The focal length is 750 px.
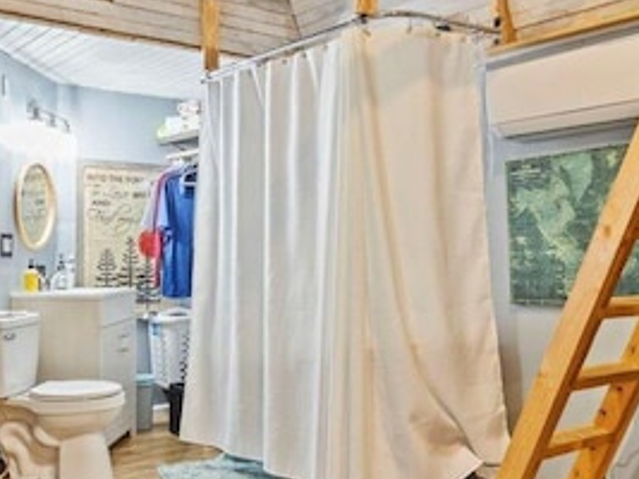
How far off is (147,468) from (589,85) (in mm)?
2884

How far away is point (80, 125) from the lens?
519 cm

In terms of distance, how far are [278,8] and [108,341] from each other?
2151 millimetres

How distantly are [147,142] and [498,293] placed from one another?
9.92 feet

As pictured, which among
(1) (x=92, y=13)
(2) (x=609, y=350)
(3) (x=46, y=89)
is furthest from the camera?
(3) (x=46, y=89)

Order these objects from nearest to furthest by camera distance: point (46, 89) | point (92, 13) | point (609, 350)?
point (609, 350), point (92, 13), point (46, 89)

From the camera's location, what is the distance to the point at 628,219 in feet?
7.67

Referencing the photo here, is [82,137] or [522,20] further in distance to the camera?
[82,137]

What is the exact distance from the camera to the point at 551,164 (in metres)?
3.29

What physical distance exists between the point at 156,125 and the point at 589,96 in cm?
345

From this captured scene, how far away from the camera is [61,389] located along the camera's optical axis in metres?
3.72

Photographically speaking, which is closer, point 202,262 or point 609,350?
point 609,350

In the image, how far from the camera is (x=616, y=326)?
3.04 metres

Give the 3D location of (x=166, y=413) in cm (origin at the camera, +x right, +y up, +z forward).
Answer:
(-104, -118, 510)

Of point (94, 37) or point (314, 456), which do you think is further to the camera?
point (94, 37)

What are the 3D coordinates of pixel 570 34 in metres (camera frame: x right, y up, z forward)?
(1.06, 0.86, 3.16)

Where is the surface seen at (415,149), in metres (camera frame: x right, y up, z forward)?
(0.41, 0.38, 3.17)

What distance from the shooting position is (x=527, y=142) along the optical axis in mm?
3392

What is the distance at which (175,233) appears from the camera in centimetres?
462

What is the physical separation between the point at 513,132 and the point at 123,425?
2.87 meters

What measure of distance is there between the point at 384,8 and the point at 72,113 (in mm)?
2402

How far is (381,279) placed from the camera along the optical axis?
3068mm

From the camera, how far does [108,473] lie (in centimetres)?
373
